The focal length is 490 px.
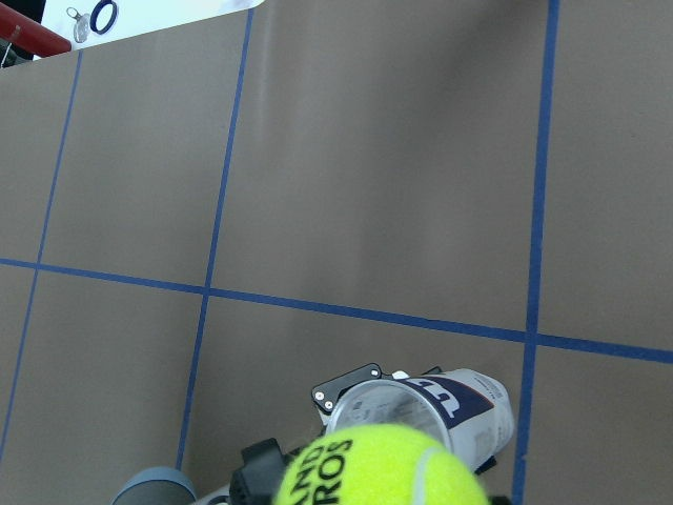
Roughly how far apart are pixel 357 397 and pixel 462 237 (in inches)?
9.30

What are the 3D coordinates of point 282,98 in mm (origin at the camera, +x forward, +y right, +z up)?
(627, -70, 197)

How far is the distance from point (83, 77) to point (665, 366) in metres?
0.95

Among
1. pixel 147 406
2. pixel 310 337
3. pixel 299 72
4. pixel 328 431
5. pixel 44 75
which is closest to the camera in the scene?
pixel 328 431

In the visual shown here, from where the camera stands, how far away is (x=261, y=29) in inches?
26.12

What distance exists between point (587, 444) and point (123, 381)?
1.932 ft

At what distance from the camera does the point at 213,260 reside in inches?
25.25

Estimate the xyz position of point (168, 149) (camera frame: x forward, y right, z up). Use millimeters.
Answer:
(720, -249, 149)

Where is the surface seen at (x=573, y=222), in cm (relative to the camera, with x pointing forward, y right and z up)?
(43.5, 21.3, 2.5)

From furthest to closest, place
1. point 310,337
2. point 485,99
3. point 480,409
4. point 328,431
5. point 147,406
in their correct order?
point 147,406, point 310,337, point 485,99, point 480,409, point 328,431

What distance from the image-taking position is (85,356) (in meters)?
0.74

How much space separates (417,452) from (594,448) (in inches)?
13.69

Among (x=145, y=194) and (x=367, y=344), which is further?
(x=145, y=194)

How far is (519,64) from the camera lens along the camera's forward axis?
0.48m

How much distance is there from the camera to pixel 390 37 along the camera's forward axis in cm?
56.0

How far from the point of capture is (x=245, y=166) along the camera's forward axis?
63.9 centimetres

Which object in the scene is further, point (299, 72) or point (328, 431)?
point (299, 72)

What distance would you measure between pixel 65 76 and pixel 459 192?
78.5cm

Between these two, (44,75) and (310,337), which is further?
(44,75)

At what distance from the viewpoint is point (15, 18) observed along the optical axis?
1.01 metres

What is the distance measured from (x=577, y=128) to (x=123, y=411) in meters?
0.67

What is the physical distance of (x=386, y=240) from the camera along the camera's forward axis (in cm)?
52.3

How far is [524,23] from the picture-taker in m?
0.48
